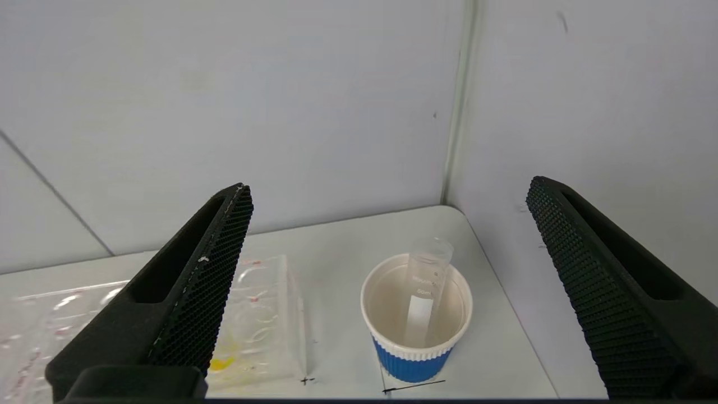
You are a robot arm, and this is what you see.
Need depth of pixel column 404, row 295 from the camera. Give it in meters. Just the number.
0.273
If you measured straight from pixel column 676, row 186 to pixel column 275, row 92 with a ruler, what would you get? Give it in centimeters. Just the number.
28.5
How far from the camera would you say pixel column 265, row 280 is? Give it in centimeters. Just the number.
31.3
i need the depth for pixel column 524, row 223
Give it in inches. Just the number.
11.5
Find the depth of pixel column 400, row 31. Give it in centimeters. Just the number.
30.5
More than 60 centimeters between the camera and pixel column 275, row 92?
no
